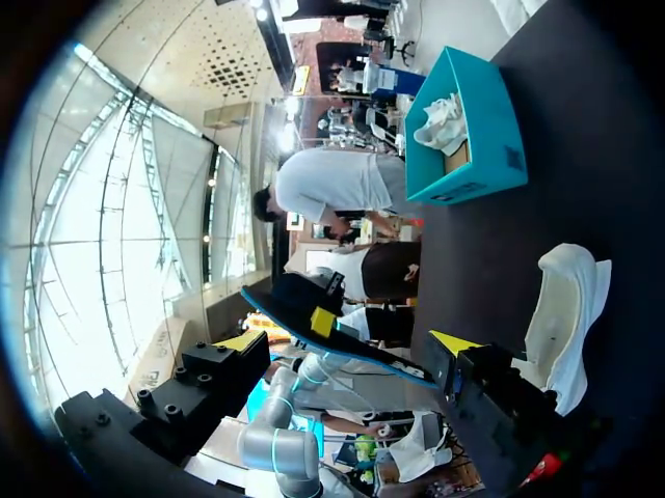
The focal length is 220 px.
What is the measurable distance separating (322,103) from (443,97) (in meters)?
6.067

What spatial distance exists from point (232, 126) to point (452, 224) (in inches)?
256.74

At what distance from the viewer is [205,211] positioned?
4848 millimetres

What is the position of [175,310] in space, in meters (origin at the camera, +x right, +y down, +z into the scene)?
(-3.965, 1.278, 3.755)

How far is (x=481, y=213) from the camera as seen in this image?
1.482 feet

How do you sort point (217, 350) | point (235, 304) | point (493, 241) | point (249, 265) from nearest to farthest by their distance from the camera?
1. point (217, 350)
2. point (493, 241)
3. point (235, 304)
4. point (249, 265)

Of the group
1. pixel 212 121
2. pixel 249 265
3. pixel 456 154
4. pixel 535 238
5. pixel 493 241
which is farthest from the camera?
pixel 249 265

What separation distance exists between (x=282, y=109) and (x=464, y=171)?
6.762 meters

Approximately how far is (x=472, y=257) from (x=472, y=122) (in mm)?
342

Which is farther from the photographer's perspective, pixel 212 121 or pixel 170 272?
pixel 212 121

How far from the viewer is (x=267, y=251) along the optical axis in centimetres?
707.1

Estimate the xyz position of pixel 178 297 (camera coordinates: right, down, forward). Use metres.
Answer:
(-3.964, 0.985, 3.924)

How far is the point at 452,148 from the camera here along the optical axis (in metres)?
0.524

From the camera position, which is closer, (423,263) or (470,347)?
(470,347)

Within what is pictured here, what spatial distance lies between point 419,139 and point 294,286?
530 mm

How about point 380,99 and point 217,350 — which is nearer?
point 217,350

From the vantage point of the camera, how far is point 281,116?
535.7cm

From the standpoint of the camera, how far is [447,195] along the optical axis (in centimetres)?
49.3

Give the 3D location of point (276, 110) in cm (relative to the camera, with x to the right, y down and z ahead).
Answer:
(-208.9, -427.9, 518.7)

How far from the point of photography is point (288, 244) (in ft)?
24.709

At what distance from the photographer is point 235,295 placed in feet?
19.430

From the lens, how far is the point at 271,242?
23.599 feet

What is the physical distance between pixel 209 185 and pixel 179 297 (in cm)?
305.2
